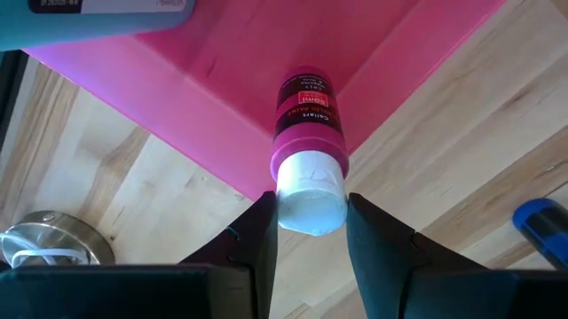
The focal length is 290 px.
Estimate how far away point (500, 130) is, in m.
0.20
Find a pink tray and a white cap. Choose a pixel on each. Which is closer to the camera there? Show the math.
Pink tray: at (190, 78), depth: about 19.6 cm
White cap: at (311, 186), depth: about 9.7 cm
Depths: 9.7 < 19.6
Closer to the camera: white cap
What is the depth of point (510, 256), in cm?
24.6
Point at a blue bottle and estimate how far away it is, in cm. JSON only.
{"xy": [40, 22], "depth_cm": 7.7}
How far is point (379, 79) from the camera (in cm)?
18.1
